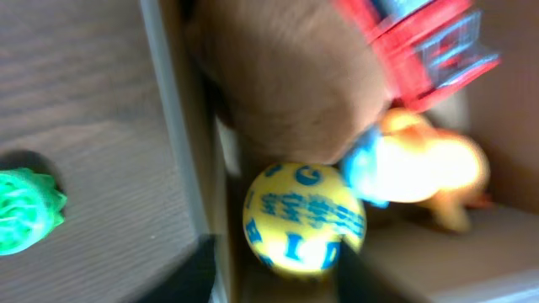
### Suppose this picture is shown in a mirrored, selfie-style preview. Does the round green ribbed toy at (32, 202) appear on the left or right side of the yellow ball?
Right

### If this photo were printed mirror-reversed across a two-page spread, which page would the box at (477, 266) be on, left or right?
Left

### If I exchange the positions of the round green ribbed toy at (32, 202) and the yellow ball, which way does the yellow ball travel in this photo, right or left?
Left

